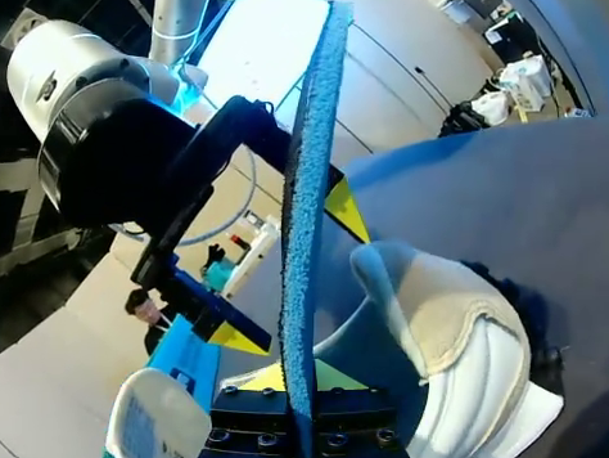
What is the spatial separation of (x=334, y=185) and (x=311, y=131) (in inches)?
3.03

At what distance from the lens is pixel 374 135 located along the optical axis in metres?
2.08

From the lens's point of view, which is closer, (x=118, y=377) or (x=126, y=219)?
(x=126, y=219)

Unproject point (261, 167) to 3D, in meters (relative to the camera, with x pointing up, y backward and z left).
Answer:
(0.494, -2.133, 0.343)

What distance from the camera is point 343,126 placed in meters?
2.06

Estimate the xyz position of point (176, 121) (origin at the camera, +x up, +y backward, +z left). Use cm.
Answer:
(5.8, -12.4, 6.6)

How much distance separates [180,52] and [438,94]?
228.7 centimetres

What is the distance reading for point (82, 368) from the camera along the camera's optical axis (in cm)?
151.0

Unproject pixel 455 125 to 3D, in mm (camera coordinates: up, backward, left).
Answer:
(878, -1868, -1223)

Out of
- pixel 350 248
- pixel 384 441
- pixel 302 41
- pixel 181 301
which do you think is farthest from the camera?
pixel 302 41

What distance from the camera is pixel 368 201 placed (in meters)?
0.49

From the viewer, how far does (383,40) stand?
185.8 cm

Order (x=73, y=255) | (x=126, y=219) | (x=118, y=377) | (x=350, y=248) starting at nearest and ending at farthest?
1. (x=126, y=219)
2. (x=350, y=248)
3. (x=118, y=377)
4. (x=73, y=255)

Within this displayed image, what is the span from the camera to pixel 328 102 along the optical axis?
6.7 cm

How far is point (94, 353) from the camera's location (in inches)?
66.41

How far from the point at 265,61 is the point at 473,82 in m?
1.94

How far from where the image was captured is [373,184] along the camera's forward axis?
53.0 centimetres

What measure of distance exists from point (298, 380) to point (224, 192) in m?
2.30

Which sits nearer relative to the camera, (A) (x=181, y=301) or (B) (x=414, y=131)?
(A) (x=181, y=301)

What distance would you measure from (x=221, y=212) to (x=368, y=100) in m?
1.55

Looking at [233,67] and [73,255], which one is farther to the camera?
[73,255]

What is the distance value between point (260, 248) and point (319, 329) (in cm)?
156.9

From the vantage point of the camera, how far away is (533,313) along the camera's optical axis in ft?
0.39
